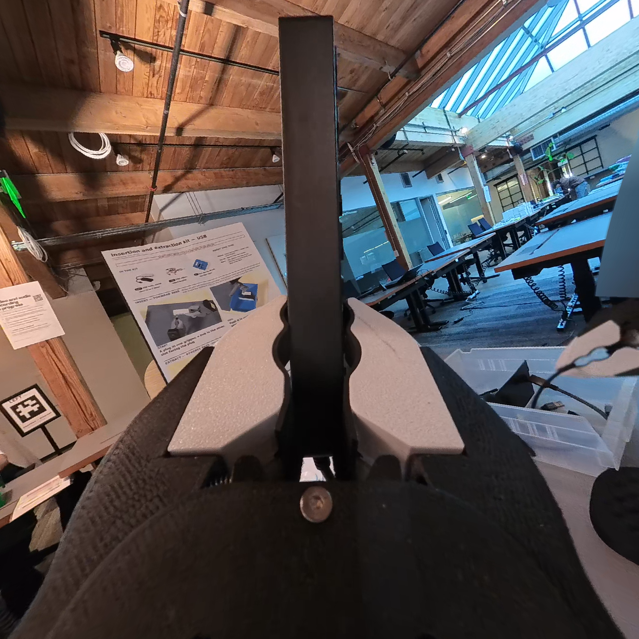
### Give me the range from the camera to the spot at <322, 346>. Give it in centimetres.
10.3 centimetres

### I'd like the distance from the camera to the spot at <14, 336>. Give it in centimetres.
187.9 centimetres

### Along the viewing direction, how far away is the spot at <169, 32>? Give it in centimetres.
219.9 centimetres

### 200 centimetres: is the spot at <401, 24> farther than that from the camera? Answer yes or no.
yes

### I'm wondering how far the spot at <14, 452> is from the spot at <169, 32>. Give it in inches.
135.5 inches

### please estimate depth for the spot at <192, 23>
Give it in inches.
86.6 inches

